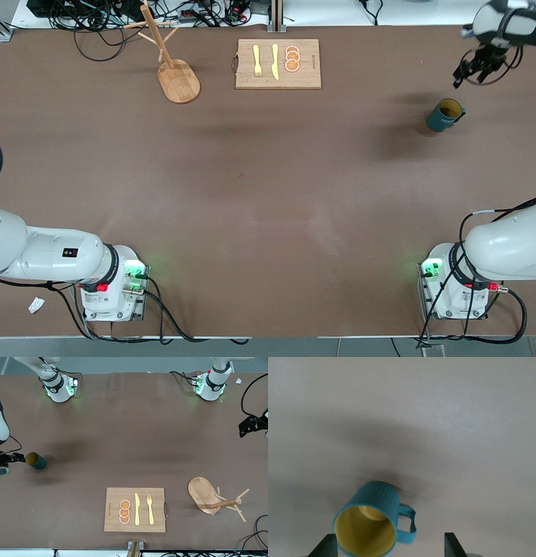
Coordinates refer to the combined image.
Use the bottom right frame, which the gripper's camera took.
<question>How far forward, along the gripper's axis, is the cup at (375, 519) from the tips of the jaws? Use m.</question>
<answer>0.156 meters from the fingertips.</answer>
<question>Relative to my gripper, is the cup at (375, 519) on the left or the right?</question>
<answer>For the cup at (375, 519), it's left.</answer>
